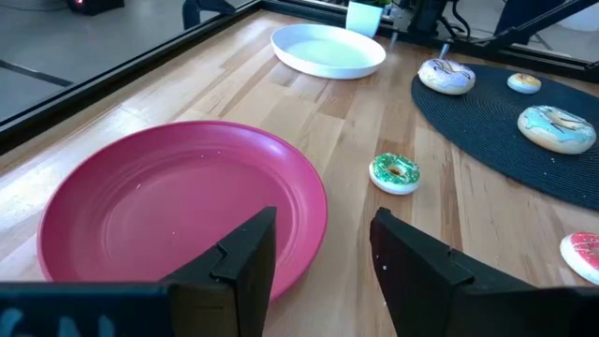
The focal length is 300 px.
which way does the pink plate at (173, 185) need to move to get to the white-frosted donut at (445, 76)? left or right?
Right
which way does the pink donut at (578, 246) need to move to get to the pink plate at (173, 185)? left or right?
Left
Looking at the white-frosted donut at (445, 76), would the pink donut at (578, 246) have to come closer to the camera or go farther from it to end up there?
Farther
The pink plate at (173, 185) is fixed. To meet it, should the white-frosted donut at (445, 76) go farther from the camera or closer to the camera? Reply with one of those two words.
Closer
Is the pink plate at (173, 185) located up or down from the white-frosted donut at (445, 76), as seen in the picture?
Down
